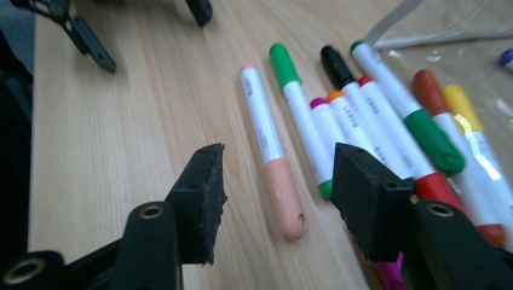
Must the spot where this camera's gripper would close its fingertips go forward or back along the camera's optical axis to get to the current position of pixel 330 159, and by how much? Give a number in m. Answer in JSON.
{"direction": "forward", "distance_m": 0.057}

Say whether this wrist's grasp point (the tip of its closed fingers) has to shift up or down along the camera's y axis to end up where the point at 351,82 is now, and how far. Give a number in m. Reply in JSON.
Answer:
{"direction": "up", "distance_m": 0.054}

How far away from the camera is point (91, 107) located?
19.2 cm

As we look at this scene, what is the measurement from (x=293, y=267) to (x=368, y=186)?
9.2cm

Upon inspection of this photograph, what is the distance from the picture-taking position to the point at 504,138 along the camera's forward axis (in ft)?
0.667

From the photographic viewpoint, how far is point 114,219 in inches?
6.05

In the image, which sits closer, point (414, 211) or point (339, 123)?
point (414, 211)

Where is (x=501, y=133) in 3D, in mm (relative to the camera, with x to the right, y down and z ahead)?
(193, -9, 206)

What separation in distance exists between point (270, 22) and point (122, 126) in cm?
16.7

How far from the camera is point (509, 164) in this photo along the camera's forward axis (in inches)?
7.54

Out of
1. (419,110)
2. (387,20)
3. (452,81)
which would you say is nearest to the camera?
(419,110)

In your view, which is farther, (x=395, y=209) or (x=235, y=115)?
(x=235, y=115)

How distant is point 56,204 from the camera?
15.6cm

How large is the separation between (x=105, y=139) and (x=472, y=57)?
328mm

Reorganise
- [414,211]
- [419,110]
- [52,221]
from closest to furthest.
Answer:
[414,211] < [52,221] < [419,110]

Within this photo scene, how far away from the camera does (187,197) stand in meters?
0.071

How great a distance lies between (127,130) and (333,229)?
0.500 feet

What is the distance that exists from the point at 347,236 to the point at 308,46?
0.168 meters

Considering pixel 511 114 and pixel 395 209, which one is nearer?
pixel 395 209

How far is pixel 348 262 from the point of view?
151mm

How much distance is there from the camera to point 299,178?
175 millimetres

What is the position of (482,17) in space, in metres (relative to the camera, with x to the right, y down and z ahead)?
(0.246, -0.139, 0.285)

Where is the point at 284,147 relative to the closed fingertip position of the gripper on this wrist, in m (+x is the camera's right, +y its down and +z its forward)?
(0.012, -0.005, 0.074)

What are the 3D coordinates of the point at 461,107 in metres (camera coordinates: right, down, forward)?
(0.152, -0.028, 0.193)

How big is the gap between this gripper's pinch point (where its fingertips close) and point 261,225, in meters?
0.062

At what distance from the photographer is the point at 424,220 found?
64 millimetres

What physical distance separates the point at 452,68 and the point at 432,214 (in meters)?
0.239
